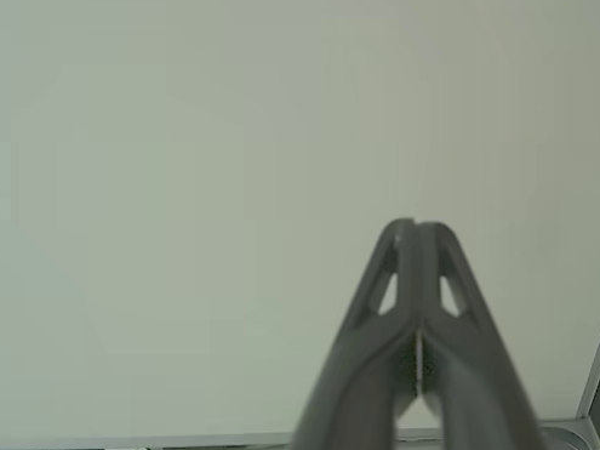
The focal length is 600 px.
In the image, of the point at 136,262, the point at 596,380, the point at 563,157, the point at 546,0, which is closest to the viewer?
the point at 546,0

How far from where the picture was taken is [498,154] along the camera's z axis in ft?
2.18

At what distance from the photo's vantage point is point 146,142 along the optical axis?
2.194ft

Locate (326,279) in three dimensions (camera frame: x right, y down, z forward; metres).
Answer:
(0.036, 0.069, 0.766)

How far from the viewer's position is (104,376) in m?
0.85

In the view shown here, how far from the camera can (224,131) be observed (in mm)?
660

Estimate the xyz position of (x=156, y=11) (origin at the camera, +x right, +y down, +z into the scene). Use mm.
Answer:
(-137, -207, 594)

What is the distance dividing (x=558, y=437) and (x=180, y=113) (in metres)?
0.72

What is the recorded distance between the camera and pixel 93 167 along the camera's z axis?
686mm

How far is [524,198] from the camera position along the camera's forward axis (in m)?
0.69

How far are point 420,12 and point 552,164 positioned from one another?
0.798ft

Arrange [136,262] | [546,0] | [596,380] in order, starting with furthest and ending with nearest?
1. [596,380]
2. [136,262]
3. [546,0]

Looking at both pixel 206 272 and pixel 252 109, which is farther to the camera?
pixel 206 272

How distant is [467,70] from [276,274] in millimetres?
339

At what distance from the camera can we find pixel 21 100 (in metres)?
0.65

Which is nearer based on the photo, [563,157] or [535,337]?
[563,157]

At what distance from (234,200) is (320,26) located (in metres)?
0.23

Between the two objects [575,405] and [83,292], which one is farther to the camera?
[575,405]

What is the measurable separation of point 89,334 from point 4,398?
171mm

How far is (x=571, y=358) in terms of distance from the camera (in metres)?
0.83

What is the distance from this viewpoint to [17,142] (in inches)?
26.42

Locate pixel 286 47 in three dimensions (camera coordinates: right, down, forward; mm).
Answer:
(-13, -180, 610)

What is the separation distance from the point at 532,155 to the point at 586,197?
0.10m
